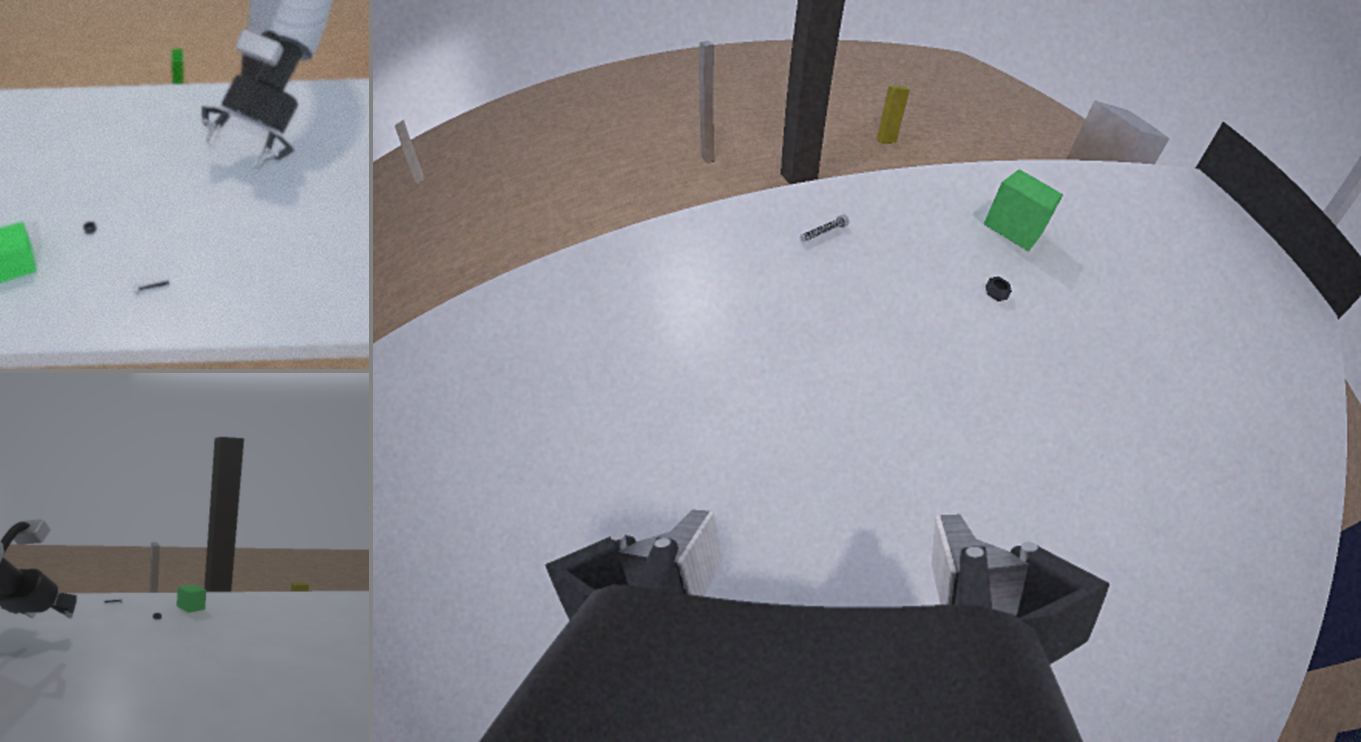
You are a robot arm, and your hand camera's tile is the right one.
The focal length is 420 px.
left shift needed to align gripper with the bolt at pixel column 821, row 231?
yes
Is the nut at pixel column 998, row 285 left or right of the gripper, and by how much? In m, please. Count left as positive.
-0.109
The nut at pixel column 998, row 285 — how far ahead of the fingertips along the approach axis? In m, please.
0.183
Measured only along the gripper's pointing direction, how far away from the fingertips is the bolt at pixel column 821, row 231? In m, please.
0.186
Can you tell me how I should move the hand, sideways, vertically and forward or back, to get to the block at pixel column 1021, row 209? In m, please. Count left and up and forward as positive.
-0.139, 0.144, 0.216
